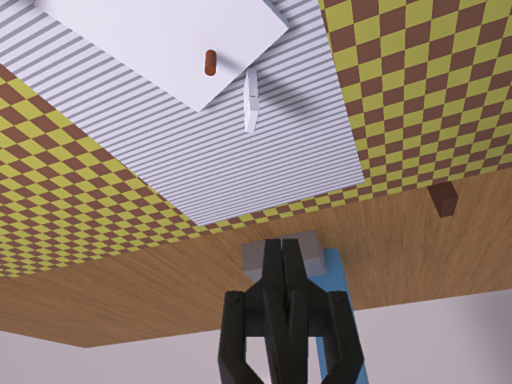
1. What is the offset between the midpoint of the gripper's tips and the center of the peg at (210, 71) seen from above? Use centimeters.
4.9
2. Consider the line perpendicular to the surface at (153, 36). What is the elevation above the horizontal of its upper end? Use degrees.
90
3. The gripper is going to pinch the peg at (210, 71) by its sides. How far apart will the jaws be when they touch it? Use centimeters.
1.0
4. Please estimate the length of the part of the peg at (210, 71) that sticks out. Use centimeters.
2.5
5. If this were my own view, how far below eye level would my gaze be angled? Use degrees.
35
